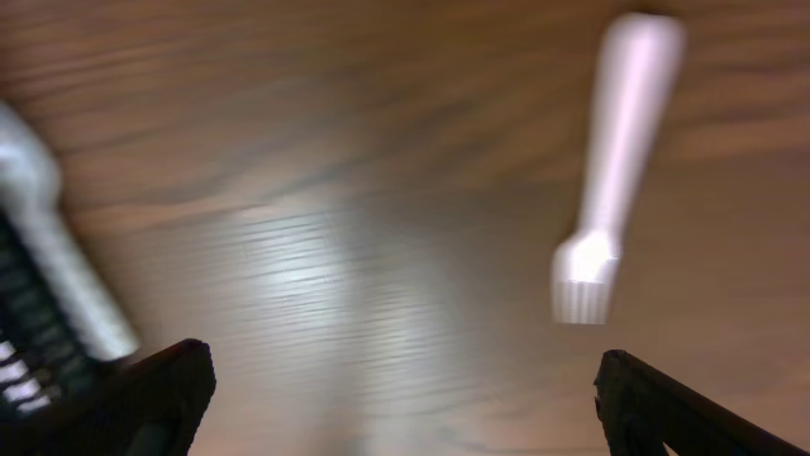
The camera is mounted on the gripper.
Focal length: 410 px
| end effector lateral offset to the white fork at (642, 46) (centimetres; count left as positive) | -11 |
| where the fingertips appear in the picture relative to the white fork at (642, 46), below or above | below |
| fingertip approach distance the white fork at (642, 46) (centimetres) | 13 |
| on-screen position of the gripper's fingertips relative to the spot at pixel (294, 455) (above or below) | above |
